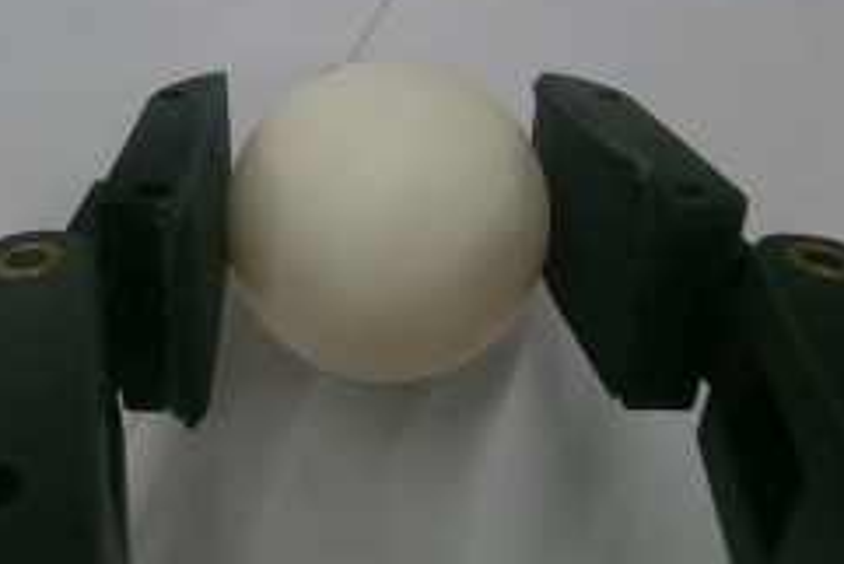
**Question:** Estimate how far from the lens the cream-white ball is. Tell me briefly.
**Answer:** It's roughly 8.4cm from the lens.

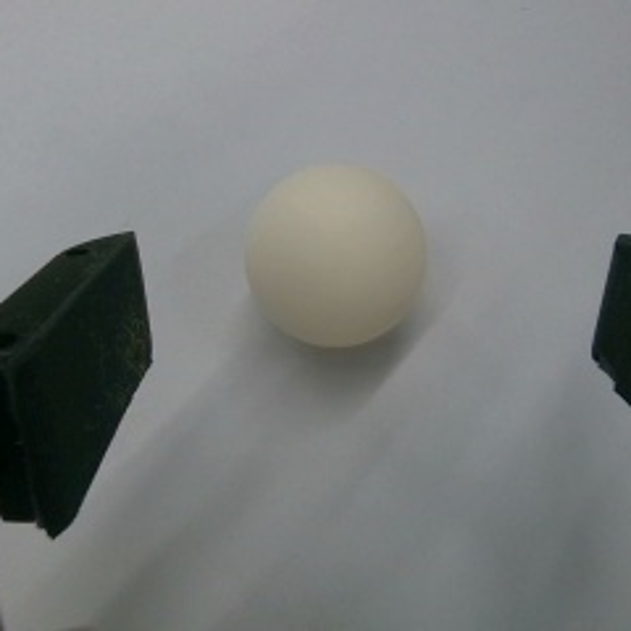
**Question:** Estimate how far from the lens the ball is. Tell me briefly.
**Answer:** It's roughly 11.1cm from the lens.

